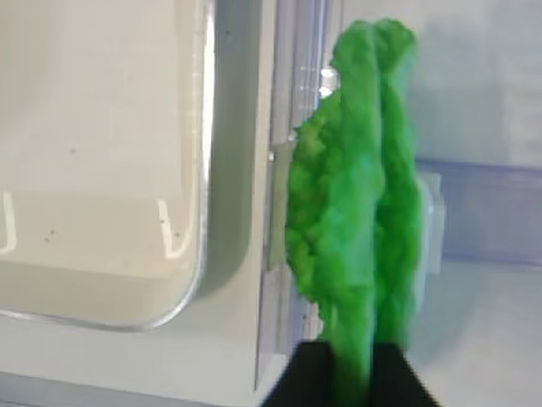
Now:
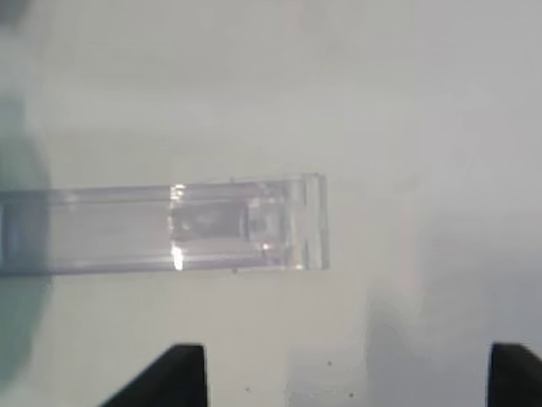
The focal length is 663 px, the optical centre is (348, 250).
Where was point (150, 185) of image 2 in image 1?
out of view
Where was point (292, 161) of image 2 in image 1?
out of view
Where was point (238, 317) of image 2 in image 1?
out of view
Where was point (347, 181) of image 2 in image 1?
out of view
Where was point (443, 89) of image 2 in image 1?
out of view
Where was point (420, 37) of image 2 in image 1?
out of view
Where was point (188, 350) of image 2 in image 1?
on the gripper
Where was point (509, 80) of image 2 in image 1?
out of view
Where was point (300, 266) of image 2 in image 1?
out of view
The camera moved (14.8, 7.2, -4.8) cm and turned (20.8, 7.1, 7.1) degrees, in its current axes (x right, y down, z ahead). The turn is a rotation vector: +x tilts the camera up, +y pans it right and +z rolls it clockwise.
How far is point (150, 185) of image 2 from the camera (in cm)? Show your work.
Match in image 1: out of view, so can't triangulate
Depth by eye: about 27.2 cm
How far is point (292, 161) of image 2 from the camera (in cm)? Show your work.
Match in image 1: out of view, so can't triangulate
Depth by eye: about 27.3 cm
